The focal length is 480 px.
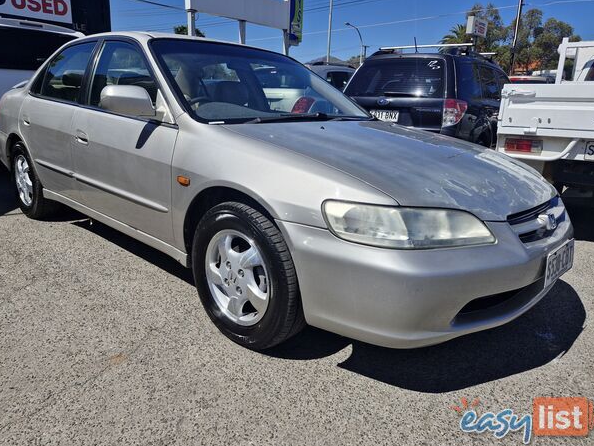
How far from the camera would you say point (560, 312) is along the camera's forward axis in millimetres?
2953

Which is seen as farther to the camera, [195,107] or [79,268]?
[79,268]

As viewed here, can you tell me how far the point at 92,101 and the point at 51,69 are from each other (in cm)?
98

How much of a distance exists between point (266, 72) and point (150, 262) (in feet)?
5.32

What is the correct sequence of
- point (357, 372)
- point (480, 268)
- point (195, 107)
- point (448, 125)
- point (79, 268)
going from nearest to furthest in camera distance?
point (480, 268) < point (357, 372) < point (195, 107) < point (79, 268) < point (448, 125)

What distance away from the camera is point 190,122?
2.60 m

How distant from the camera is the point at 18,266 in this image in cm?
338

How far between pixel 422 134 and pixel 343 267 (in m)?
1.60

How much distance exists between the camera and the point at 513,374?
91.0 inches

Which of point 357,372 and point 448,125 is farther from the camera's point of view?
point 448,125

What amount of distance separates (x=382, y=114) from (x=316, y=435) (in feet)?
14.3

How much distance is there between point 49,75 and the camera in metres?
3.97

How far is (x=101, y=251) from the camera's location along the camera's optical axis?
3.69 m

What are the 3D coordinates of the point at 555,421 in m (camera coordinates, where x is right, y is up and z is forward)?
(1.08, -0.83, 2.01)

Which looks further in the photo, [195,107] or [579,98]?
[579,98]

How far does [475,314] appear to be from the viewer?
84.0 inches

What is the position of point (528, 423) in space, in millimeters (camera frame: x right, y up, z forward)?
(960, -832, 1992)

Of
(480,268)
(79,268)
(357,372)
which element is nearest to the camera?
(480,268)

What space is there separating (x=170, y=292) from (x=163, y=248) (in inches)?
13.2

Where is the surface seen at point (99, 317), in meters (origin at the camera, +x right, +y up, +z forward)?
(-1.12, -0.54, 2.72)

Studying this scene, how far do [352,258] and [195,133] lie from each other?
117 cm

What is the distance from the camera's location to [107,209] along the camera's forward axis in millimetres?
3272

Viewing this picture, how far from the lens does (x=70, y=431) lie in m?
1.85
